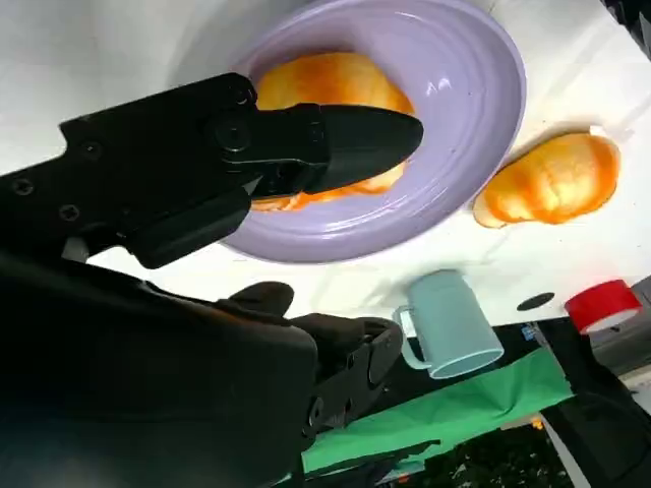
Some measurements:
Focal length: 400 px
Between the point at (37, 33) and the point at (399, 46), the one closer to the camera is the point at (37, 33).
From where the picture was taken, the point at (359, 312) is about 473 mm away.
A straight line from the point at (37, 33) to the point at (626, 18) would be 256 mm long.
